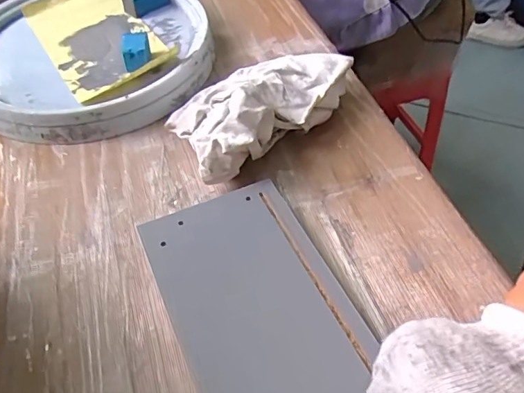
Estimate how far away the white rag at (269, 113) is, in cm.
47.4
